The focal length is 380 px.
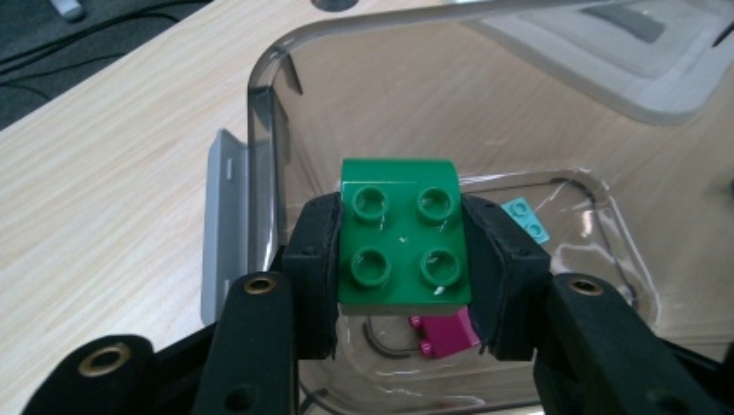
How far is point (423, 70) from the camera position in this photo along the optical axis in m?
0.189

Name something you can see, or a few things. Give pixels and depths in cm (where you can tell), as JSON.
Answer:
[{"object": "green brick", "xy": [399, 234], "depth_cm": 10.2}, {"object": "clear bin", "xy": [260, 104]}]

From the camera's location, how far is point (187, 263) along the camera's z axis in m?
0.253

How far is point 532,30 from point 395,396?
207 millimetres

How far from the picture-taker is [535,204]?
0.263 meters

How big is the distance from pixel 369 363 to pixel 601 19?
0.713 feet

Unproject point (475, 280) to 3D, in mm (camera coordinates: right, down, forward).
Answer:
(26, 18, 90)

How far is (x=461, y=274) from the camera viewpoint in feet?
0.310

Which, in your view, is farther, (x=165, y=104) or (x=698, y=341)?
(x=165, y=104)

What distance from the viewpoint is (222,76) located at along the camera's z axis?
1.065 ft

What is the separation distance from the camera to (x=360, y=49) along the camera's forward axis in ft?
0.566

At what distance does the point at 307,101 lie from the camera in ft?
0.589

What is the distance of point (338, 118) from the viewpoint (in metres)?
0.202

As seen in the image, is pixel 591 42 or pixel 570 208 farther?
pixel 570 208

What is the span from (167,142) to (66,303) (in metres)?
0.132

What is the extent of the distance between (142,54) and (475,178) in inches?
12.37

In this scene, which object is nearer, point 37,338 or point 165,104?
point 37,338

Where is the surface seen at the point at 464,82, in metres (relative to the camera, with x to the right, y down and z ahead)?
(0.052, -0.067, 0.200)
